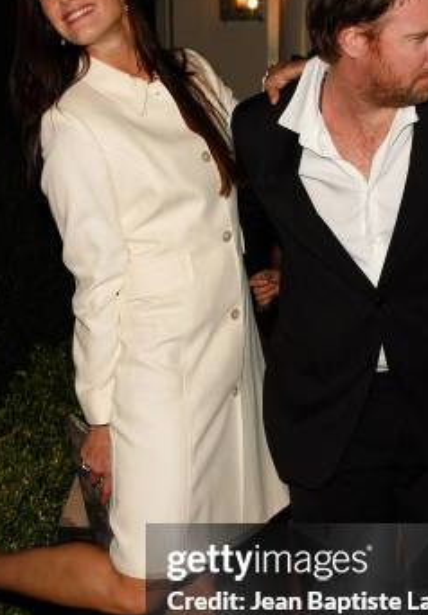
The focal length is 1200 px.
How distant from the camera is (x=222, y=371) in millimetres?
2910

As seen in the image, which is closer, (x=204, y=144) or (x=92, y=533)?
(x=204, y=144)

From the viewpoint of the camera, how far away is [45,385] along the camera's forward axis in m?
5.11

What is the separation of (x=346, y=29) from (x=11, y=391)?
10.1 feet

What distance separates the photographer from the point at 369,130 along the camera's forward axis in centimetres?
272

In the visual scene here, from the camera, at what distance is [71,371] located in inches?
212

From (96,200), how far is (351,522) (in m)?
0.98

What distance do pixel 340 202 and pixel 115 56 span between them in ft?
2.23

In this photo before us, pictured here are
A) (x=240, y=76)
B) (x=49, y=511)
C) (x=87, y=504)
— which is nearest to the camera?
(x=87, y=504)

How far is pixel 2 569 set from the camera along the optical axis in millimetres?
3225

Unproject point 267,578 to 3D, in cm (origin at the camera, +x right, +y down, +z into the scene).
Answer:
(20, 104, 456)

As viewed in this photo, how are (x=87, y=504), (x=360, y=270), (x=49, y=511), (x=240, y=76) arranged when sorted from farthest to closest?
1. (x=240, y=76)
2. (x=49, y=511)
3. (x=87, y=504)
4. (x=360, y=270)

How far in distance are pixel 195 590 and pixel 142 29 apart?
1.41 m

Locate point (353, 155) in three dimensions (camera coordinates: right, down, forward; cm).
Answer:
(31, -34, 274)

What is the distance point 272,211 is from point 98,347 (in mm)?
518

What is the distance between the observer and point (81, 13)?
286cm

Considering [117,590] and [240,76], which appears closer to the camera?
[117,590]

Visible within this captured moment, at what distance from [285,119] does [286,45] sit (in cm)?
815

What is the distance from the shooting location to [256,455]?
10.1ft

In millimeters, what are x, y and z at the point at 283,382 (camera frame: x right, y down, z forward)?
(170, 183, 2932)

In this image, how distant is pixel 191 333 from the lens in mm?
2837

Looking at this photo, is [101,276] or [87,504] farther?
[87,504]

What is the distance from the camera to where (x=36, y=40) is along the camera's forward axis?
2977 millimetres
